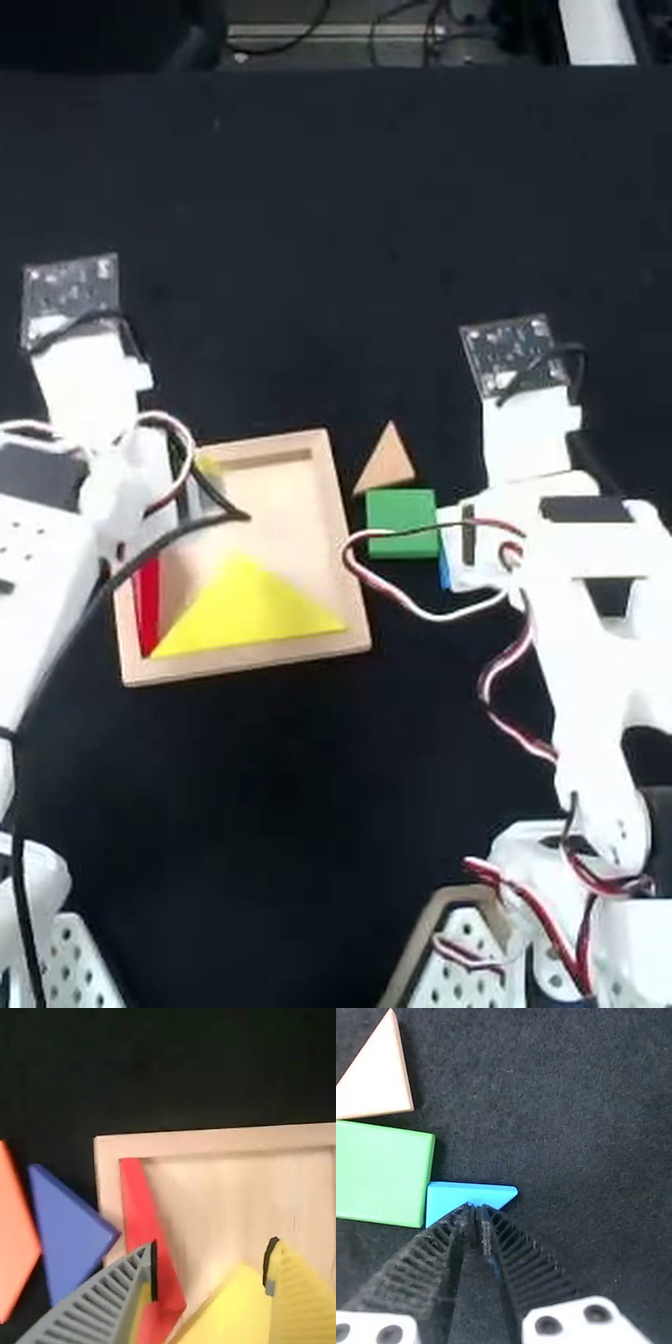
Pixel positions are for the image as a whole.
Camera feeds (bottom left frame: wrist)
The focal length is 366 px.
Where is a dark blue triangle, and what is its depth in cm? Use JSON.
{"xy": [67, 1231], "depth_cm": 15.4}
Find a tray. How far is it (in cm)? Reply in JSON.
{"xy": [225, 1139], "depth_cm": 17.0}
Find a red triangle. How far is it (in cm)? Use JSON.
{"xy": [140, 1207], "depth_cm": 16.0}
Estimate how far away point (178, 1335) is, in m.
0.174
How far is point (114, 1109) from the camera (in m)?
0.163
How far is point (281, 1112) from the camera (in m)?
0.176
